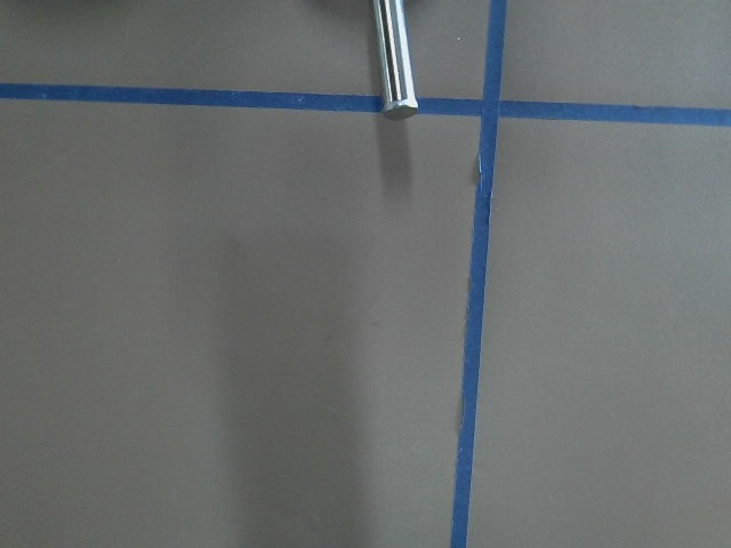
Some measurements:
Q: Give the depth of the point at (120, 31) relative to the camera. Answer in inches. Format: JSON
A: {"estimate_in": 13.3}
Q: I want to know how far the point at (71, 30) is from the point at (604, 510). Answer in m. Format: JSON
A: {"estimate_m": 0.459}
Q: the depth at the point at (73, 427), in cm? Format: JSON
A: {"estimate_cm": 35.6}
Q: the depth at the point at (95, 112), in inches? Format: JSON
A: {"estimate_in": 13.5}
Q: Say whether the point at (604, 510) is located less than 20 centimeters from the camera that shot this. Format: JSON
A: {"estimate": false}
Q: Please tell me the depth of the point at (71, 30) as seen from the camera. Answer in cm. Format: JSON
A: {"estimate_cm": 34.0}
